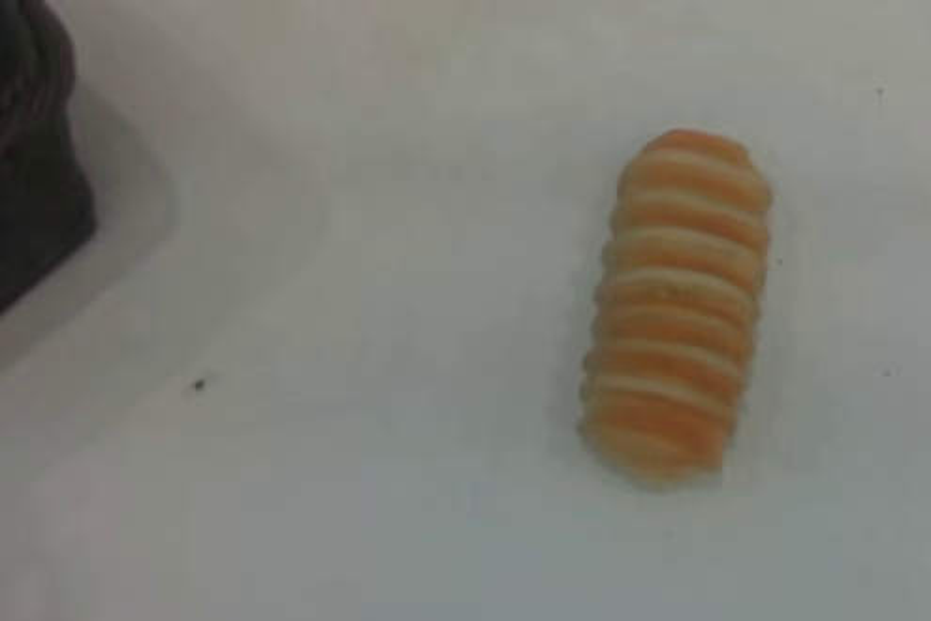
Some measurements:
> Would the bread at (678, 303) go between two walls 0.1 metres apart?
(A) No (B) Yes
(B) Yes
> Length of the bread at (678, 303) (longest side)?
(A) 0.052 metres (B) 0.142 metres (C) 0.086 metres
(B) 0.142 metres
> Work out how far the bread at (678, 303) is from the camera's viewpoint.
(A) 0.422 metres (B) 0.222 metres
(A) 0.422 metres
